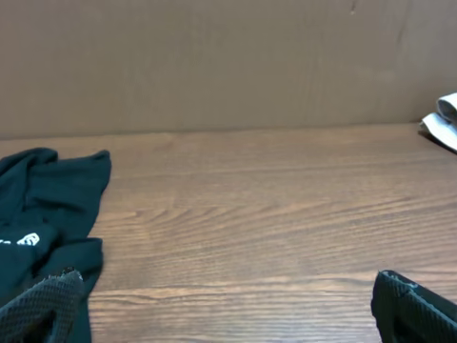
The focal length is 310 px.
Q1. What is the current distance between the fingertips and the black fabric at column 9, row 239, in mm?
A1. It measures 285 millimeters.

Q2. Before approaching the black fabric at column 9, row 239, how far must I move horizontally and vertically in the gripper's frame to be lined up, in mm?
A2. The sideways and vertical offset from the gripper's axis to the black fabric at column 9, row 239 is 206 millimeters to the left and 113 millimeters down.

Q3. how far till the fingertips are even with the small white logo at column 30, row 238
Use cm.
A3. 16.4 centimeters forward.

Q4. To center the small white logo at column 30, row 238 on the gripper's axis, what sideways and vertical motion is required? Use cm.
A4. Go 18.7 centimeters to the left and 11.3 centimeters down.

